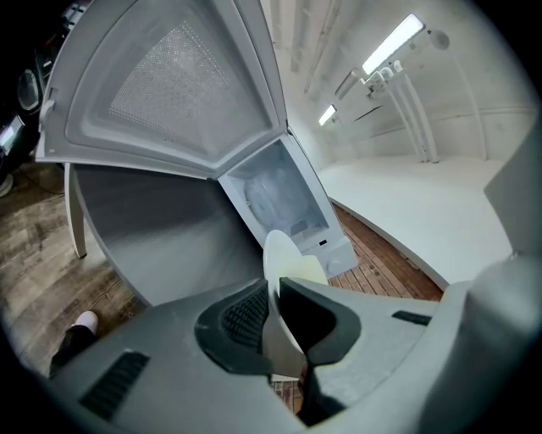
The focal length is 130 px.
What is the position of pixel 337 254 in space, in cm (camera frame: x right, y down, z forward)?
(18.3, 11.3, 32.7)

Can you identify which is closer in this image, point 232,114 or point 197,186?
point 232,114

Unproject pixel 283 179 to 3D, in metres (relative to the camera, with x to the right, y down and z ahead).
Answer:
(0.053, -0.163, 0.581)

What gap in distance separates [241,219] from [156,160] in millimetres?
279

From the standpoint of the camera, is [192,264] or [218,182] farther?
[218,182]

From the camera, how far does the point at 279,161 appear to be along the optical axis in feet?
1.799

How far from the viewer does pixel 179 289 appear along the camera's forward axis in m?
0.134

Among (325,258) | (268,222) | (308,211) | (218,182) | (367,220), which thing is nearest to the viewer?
(325,258)

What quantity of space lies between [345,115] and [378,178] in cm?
189.9

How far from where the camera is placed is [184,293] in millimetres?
135

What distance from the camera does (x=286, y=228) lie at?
560mm

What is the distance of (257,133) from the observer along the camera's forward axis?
25.4cm

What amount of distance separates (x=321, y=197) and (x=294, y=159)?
121mm

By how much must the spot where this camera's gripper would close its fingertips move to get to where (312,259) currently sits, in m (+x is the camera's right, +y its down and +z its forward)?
(0.046, 0.007, 0.052)

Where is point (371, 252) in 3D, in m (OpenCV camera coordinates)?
(0.797, 0.303, 0.857)

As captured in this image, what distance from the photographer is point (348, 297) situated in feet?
0.203

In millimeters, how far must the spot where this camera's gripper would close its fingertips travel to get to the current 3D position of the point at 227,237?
211

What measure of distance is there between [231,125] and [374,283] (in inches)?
41.78

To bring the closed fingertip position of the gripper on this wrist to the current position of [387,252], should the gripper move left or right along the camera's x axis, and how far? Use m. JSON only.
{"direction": "right", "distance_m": 0.866}

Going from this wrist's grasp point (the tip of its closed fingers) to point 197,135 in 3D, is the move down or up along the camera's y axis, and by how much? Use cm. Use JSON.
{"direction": "up", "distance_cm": 18.5}

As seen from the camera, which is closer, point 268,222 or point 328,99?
point 268,222

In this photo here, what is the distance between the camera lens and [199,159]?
231 mm

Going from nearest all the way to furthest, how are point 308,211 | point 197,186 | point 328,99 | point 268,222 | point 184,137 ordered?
1. point 184,137
2. point 197,186
3. point 268,222
4. point 308,211
5. point 328,99

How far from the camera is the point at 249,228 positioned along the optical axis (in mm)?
371

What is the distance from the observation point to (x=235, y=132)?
22.1cm

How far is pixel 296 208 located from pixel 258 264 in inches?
13.37

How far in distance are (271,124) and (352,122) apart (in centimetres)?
363.2
